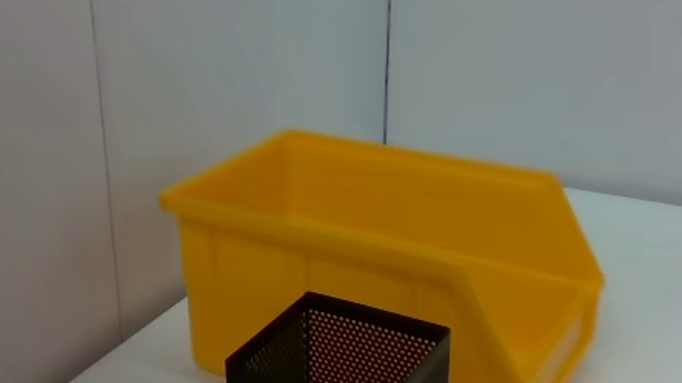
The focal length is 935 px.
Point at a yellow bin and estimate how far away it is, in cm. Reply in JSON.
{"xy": [397, 248], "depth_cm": 45.2}
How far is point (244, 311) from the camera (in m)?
0.53
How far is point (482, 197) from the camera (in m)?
0.56
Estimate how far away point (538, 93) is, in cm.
84.6
